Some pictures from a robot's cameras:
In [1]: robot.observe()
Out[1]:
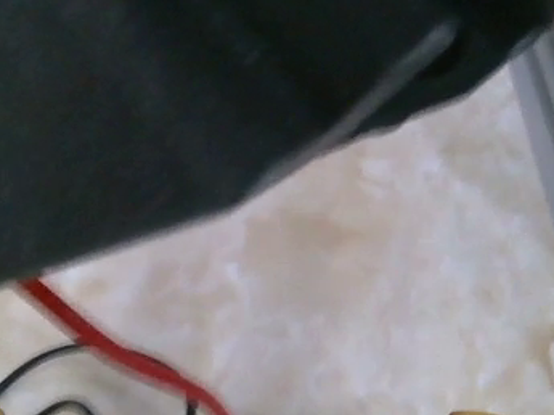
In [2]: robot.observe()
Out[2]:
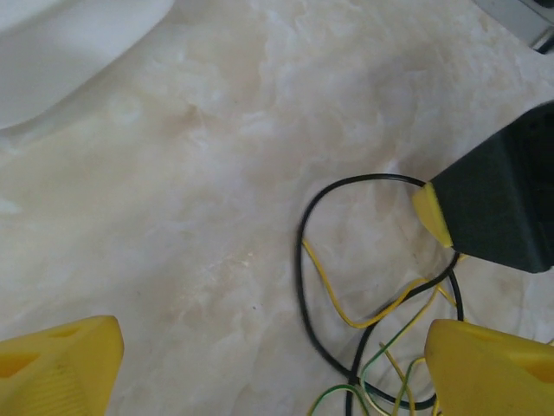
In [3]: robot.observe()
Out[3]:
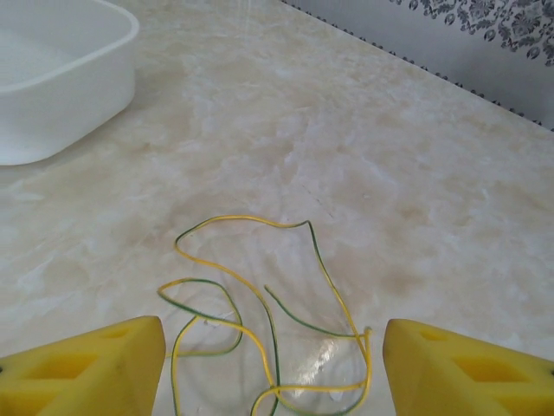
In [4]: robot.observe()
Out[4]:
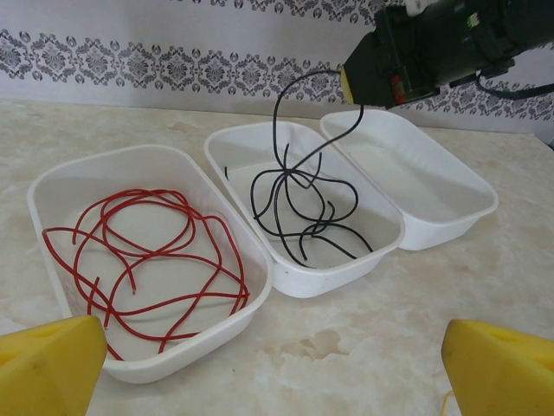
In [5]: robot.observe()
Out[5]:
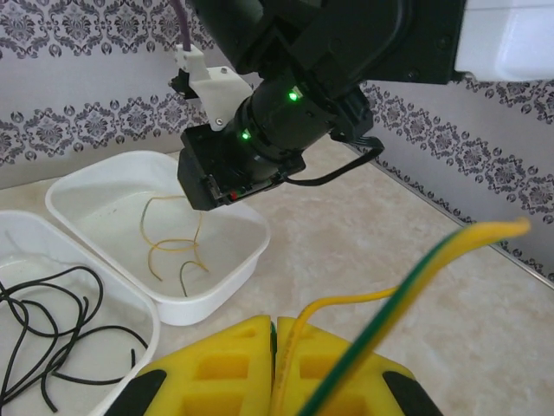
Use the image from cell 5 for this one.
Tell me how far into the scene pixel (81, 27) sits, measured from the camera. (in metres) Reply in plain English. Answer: 0.413 metres.
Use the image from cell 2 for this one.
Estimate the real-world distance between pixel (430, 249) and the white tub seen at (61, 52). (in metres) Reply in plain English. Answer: Around 0.197 metres.
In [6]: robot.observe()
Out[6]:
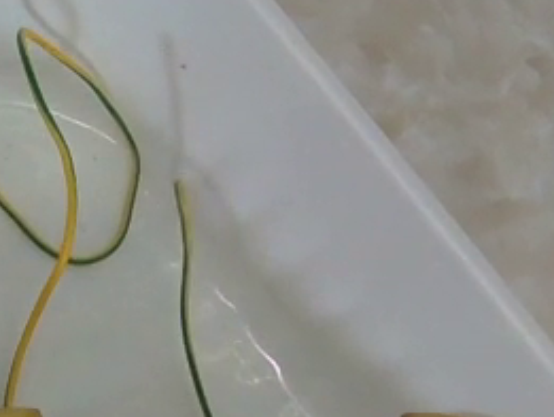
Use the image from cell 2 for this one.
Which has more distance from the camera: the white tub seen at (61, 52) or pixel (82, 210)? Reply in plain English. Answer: pixel (82, 210)
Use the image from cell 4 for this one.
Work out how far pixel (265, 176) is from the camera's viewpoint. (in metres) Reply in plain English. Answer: 0.482 metres, roughly.
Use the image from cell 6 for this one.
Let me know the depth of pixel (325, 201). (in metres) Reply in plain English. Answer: Somewhere near 0.183 metres.
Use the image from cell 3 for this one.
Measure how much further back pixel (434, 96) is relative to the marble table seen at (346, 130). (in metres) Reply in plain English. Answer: The gap is 0.080 metres.
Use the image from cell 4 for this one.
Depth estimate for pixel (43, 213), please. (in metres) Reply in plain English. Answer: 0.315 metres, roughly.
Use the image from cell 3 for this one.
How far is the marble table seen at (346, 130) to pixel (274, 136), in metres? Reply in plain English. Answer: 0.075 metres
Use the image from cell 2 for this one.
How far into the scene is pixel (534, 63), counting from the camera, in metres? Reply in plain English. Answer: Roughly 0.293 metres from the viewpoint.
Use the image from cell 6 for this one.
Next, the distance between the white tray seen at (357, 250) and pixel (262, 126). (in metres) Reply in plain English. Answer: My estimate is 0.034 metres.
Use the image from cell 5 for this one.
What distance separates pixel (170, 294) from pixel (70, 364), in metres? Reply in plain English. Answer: That's roughly 0.110 metres.
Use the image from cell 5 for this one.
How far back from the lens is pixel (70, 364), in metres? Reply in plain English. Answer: It's about 0.304 metres away.
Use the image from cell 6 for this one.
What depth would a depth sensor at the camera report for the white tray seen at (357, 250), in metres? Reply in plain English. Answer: Depth: 0.185 metres.
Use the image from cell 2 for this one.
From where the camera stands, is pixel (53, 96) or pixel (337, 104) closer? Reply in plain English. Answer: Pixel (53, 96) is closer to the camera.
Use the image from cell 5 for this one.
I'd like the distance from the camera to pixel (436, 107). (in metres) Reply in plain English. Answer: Estimated at 0.627 metres.
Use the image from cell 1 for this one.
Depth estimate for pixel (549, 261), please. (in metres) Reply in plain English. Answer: Approximately 0.270 metres.
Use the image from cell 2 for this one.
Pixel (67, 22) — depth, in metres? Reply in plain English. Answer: It's 0.148 metres away.
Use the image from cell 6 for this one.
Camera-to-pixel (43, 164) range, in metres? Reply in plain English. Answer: Roughly 0.200 metres.
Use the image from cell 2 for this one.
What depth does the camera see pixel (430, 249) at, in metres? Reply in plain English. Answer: It's about 0.196 metres away.
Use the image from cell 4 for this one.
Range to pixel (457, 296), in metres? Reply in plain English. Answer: It's 0.384 metres away.
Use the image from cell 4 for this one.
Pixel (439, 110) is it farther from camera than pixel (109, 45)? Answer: yes
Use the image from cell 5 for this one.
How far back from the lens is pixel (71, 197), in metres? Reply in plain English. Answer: It's about 0.410 metres away.
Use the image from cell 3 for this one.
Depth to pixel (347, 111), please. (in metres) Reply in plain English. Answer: 0.354 metres.
